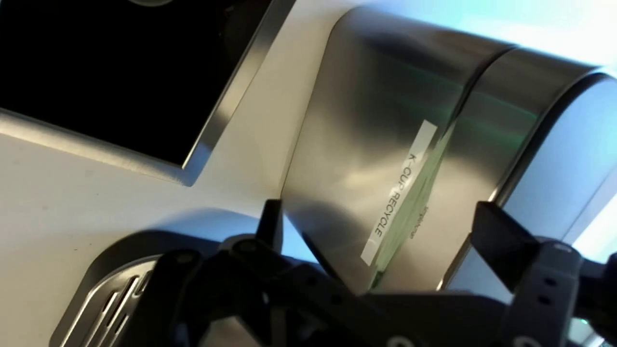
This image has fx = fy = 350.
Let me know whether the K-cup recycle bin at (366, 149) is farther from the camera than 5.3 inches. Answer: yes
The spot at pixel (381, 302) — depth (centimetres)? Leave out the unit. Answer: 9
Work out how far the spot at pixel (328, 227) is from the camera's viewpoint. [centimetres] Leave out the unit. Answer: 32
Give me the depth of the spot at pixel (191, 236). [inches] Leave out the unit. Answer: 15
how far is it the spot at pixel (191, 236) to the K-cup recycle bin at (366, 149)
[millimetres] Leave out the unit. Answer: 211
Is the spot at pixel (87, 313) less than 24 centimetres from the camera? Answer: no
